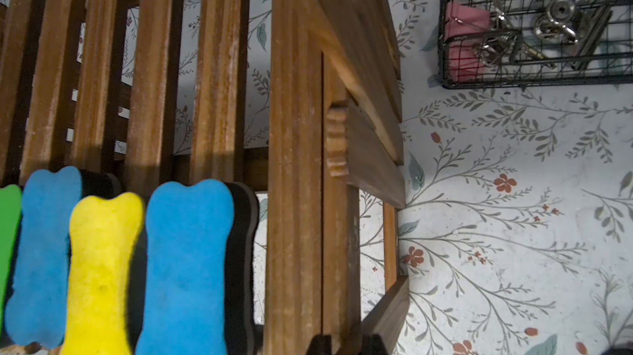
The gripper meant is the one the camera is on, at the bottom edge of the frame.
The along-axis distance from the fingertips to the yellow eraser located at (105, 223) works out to 4 cm.
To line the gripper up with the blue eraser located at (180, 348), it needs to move 6 cm to the left.
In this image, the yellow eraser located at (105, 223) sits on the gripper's left.
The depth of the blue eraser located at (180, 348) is 11 cm.
